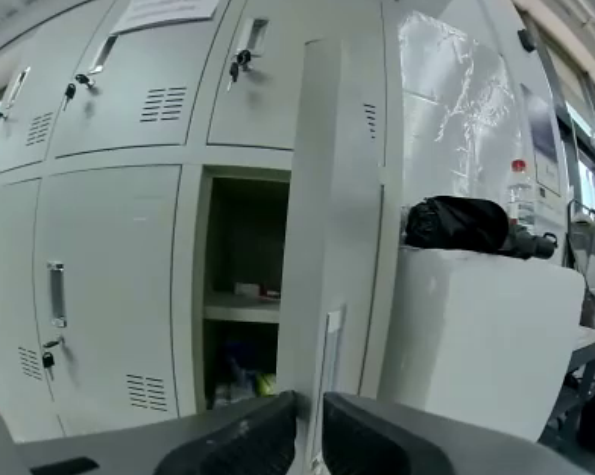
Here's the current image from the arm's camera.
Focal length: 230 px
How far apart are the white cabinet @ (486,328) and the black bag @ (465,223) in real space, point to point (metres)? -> Roughly 0.178 metres
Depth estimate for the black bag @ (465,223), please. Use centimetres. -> Roughly 30.3 centimetres
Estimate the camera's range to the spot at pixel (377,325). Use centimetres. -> Roughly 31.4 centimetres
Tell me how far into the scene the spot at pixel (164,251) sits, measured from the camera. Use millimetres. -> Roughly 299 millimetres
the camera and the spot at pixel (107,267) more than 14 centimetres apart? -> Yes
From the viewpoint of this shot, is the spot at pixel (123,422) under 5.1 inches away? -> No
